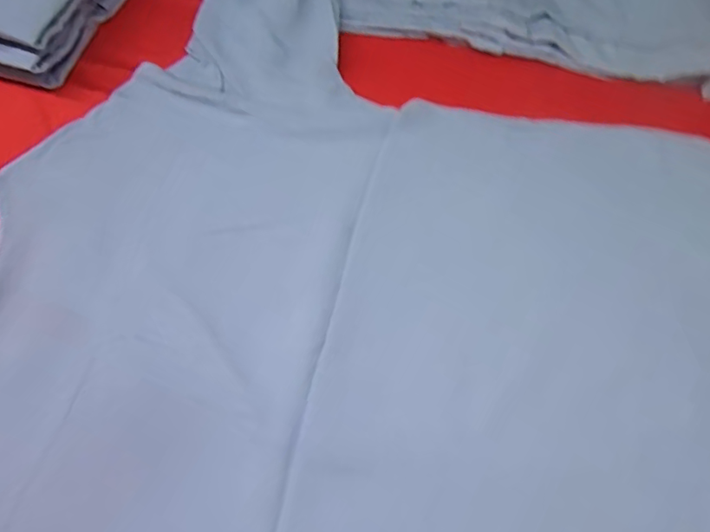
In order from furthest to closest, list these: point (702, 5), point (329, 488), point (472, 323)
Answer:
point (702, 5) > point (472, 323) > point (329, 488)

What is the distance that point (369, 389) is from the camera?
44.2cm

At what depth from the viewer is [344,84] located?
55.1 centimetres

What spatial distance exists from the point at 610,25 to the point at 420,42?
0.205 meters

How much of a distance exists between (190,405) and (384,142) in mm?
297

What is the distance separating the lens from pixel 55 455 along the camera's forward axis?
43.7 cm

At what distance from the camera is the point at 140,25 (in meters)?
0.628

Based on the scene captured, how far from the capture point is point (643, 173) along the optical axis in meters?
0.513

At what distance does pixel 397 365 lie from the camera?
44.9cm

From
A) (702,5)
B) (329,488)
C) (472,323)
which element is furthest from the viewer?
(702,5)

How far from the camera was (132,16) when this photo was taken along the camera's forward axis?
2.019 ft

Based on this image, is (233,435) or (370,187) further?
(370,187)

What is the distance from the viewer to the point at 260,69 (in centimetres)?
55.9

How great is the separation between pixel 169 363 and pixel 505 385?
0.278 meters

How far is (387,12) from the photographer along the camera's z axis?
58.3cm

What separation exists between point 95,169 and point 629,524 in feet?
1.756

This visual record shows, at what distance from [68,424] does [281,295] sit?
194 mm

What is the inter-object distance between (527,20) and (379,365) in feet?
1.298

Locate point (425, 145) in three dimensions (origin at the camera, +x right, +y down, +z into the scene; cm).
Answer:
(7.0, -12.1, 52.5)

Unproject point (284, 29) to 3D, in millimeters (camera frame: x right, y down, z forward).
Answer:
(-77, -261, 567)

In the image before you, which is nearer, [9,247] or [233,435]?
[233,435]

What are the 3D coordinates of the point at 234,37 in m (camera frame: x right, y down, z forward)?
(-0.132, -0.253, 0.571)
